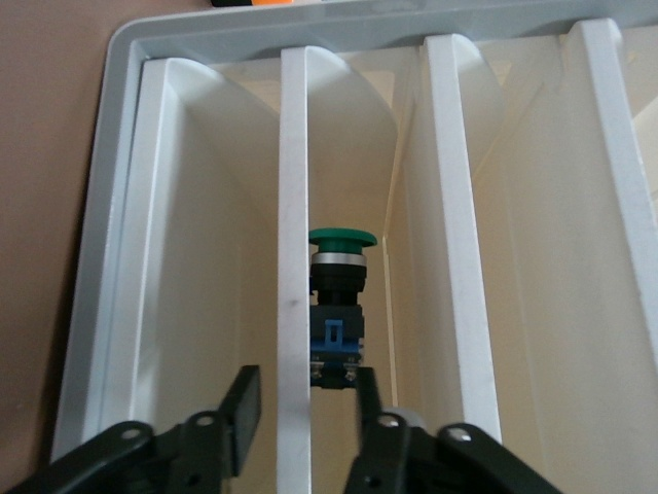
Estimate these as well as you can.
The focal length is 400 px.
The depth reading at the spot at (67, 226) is 159 mm.
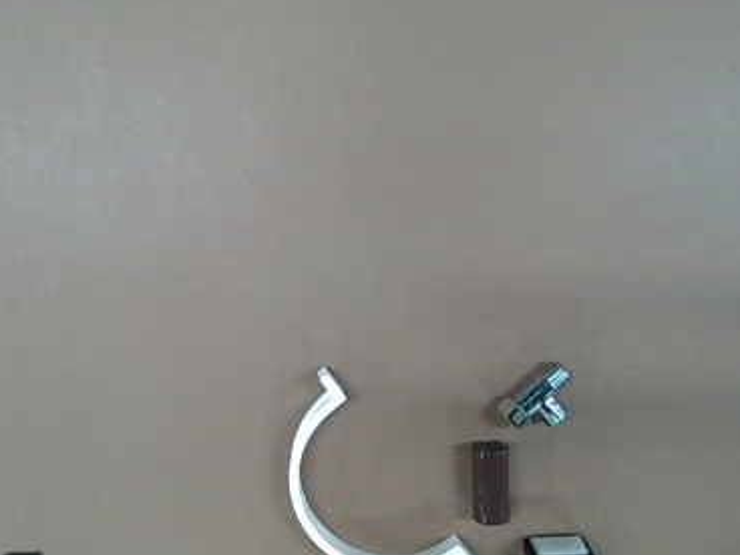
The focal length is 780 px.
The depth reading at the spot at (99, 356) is 607 mm.
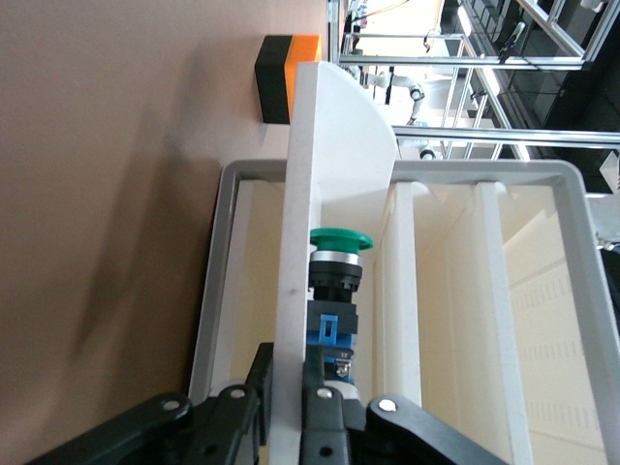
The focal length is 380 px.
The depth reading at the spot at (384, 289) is 311 mm.
